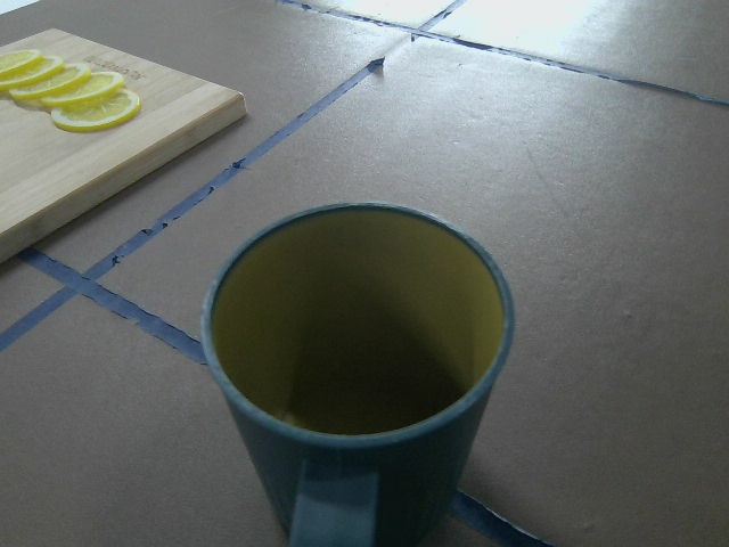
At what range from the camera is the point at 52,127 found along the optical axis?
0.36 metres

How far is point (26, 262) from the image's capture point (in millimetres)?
292

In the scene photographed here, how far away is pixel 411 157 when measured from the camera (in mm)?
362

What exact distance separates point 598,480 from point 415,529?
0.265 feet

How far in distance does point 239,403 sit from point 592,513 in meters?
0.15

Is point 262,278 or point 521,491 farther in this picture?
point 521,491

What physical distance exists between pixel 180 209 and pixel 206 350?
0.705ft

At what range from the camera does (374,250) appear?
18.1cm

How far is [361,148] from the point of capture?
0.37 metres

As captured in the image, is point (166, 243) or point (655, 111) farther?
point (655, 111)

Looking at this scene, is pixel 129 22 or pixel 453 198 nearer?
pixel 453 198

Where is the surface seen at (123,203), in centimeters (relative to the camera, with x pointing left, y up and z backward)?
(15.0, 4.6, -33.0)

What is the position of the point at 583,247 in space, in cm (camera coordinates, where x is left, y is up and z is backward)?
(-12.2, 1.6, -29.7)

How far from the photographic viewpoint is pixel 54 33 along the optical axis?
48.2 cm

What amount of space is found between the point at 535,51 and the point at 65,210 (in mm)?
414

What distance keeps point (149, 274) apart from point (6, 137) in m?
0.17

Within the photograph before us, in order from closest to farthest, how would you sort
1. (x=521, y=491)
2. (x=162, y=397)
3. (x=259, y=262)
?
(x=259, y=262) < (x=521, y=491) < (x=162, y=397)

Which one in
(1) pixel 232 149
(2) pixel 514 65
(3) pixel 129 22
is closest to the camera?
(1) pixel 232 149

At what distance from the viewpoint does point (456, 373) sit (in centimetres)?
19.3

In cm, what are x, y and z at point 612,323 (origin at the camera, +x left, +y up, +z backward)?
(-12.1, -2.3, -25.9)

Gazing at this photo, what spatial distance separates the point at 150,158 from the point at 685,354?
1.070 feet

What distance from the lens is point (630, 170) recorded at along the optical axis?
0.35 meters

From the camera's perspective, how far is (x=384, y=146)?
373mm
